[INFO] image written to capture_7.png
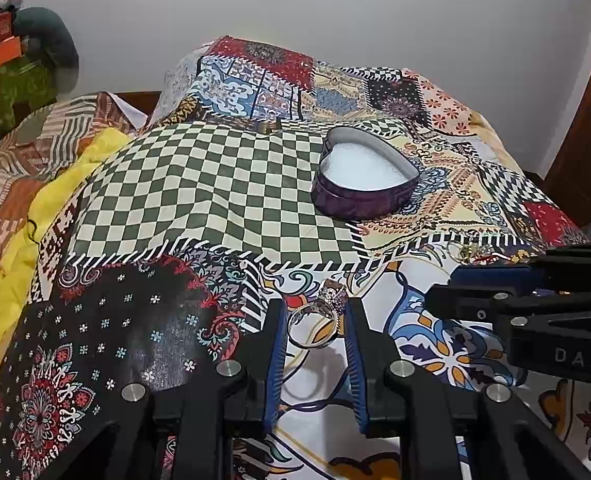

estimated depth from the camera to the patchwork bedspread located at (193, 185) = 25.0 cm
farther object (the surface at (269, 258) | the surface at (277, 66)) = The surface at (277, 66)
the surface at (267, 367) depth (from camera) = 8.1 cm
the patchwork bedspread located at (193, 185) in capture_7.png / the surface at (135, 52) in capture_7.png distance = 142.4 cm
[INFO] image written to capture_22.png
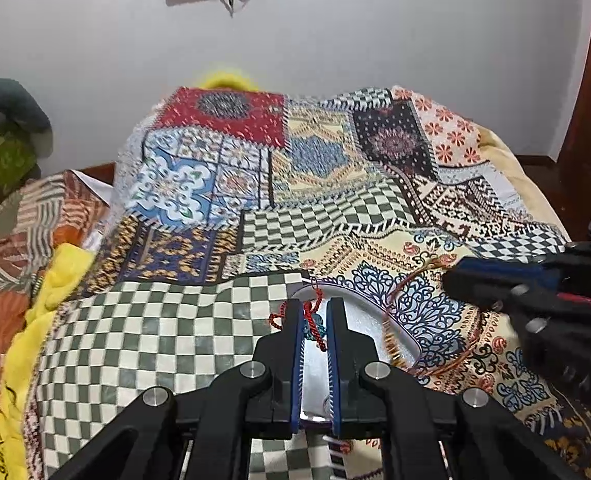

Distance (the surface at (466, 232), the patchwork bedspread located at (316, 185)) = 23.3 cm
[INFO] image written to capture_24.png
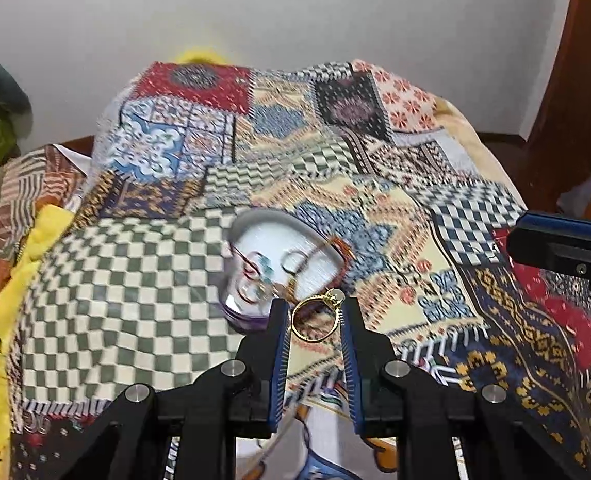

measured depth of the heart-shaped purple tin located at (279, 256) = 26.0 cm
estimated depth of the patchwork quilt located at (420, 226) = 28.2 cm
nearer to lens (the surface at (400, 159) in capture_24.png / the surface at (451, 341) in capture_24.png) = The surface at (451, 341) in capture_24.png
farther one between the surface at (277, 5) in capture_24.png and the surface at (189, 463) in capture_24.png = The surface at (277, 5) in capture_24.png
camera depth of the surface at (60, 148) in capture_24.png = 69.8 cm
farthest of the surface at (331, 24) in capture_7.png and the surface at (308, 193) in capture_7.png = The surface at (331, 24) in capture_7.png
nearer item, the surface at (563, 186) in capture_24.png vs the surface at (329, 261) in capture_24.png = The surface at (329, 261) in capture_24.png
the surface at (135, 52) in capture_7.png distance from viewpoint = 117.7 cm
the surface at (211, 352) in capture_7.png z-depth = 15.4 cm
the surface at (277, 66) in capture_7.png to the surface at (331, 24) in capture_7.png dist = 84.4 cm
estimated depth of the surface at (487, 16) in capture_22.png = 104.1 cm
